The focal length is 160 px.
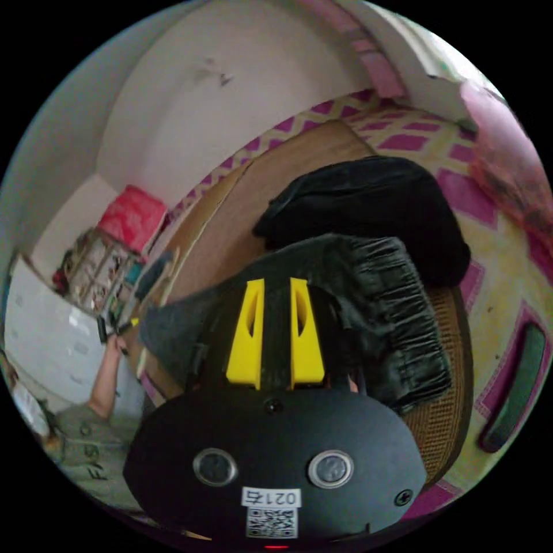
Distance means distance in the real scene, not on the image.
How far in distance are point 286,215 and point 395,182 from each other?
0.330 metres

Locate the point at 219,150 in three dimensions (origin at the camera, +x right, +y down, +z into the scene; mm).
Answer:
(-929, -2034, 1964)

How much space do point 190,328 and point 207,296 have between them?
0.140 m

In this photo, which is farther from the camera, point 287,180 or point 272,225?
point 287,180

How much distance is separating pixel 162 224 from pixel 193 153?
1798 millimetres

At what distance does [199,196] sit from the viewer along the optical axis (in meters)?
2.728

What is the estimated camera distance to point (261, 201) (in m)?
0.870

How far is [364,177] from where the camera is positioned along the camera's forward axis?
1.253 feet

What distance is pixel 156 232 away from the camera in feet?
9.690

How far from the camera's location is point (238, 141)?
1817 millimetres

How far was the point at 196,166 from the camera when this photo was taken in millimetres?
2233

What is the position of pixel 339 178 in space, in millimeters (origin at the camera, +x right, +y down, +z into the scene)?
(190, -325, 438)

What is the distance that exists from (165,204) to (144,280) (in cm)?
301.8

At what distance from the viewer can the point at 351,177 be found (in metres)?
0.412

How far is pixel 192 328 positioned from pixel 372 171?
0.816 m

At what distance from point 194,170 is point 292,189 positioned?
286.8 cm

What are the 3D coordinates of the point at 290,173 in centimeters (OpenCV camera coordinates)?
(7.1, -68.4, 90.8)

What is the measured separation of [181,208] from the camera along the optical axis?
306.4 cm

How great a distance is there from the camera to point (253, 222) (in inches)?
30.99
